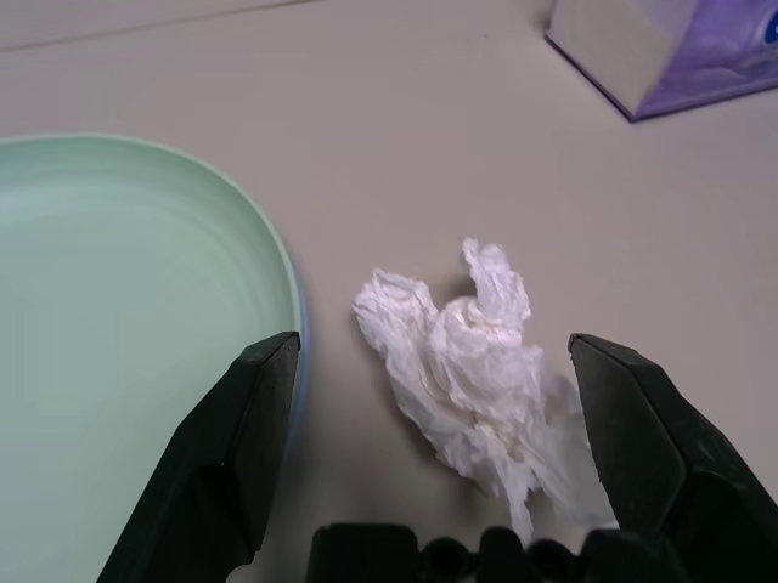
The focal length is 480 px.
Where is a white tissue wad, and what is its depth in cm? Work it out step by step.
Position in the image: (501, 419)
Opposite edges: (422, 431), (545, 370)
Span in the image = √((545 − 422)² + (431 − 370)²) = 137 px
Physical span ≈ 3.9 cm
Depth = focal length × physical span ÷ span in the image = 480 × 3.9 ÷ 137 = 13.7 cm
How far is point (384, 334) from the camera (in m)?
0.15
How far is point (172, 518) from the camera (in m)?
0.06
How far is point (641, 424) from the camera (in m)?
0.09
